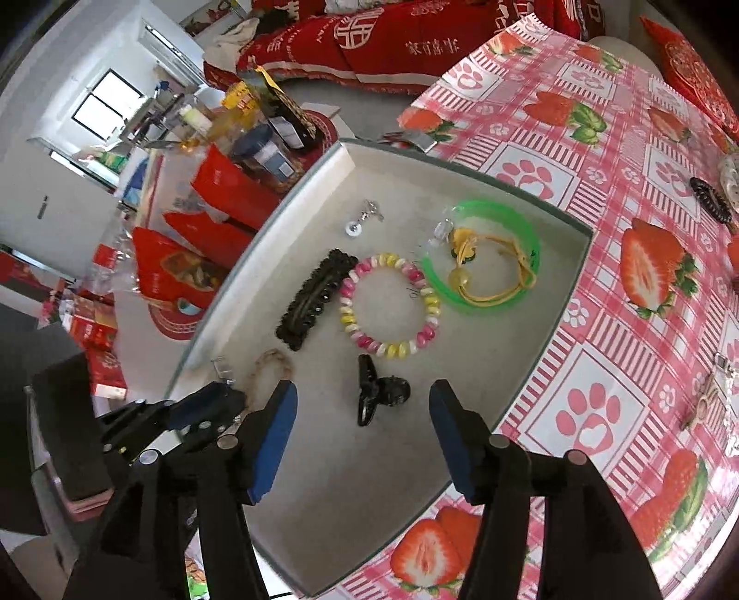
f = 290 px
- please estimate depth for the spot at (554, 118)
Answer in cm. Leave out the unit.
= 17.4
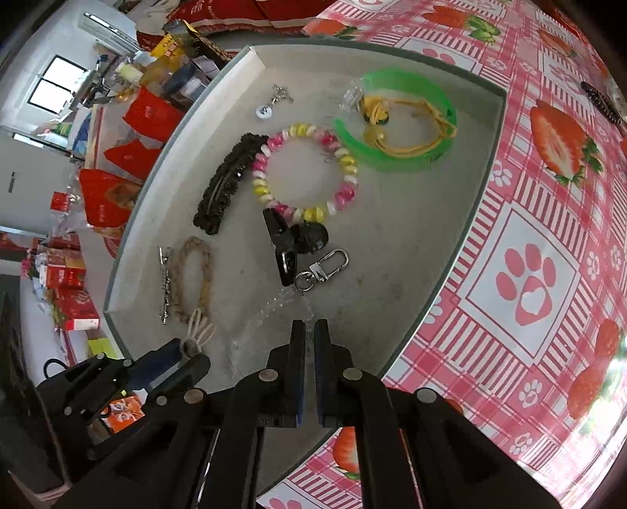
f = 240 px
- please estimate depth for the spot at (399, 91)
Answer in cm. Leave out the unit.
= 11.7
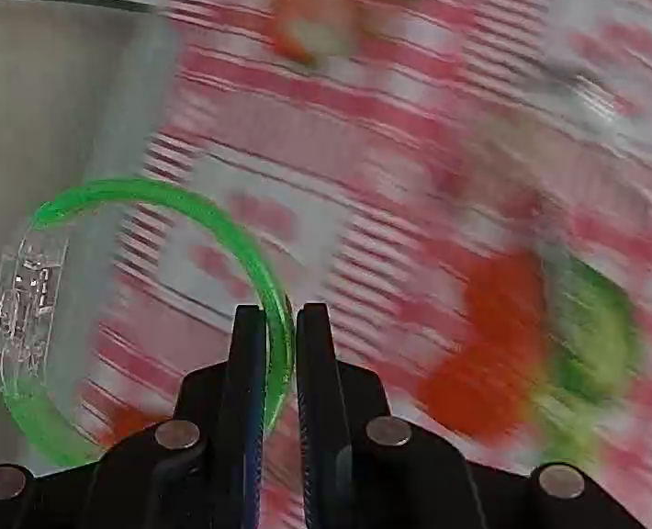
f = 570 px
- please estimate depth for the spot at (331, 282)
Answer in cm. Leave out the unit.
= 22.6
